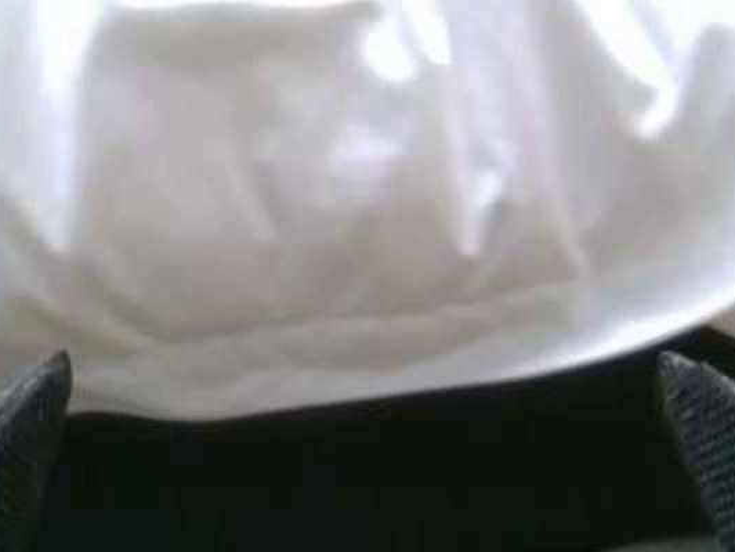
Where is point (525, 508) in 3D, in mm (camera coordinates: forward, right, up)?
(434, 100, -112)

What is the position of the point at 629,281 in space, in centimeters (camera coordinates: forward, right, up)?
(33.5, 12.4, -0.3)

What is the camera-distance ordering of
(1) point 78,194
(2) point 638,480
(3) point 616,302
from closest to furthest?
(1) point 78,194
(3) point 616,302
(2) point 638,480

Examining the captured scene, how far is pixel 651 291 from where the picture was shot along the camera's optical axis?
33.6 cm

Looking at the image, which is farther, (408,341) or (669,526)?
(669,526)

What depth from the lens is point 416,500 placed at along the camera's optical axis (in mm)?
399

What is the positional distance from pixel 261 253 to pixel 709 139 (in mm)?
201

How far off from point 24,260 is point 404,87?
158 mm

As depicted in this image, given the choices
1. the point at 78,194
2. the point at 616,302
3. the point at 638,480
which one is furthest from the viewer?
the point at 638,480

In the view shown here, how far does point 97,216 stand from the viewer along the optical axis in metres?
0.251

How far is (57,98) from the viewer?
237 millimetres

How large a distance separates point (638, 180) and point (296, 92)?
0.521 feet

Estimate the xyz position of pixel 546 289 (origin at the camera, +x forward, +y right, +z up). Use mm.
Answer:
(329, 84, -5)

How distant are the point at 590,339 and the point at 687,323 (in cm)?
4.5

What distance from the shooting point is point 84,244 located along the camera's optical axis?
25.1 cm

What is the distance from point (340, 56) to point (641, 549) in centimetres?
37.6

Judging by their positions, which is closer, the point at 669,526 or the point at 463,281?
the point at 463,281

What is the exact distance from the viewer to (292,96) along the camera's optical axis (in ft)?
0.878

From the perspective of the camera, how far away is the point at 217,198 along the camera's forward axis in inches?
10.52

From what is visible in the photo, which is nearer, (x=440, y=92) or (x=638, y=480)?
(x=440, y=92)

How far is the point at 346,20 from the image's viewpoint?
0.269 metres

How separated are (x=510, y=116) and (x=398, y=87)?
5.2 centimetres

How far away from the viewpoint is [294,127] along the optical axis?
0.271 metres
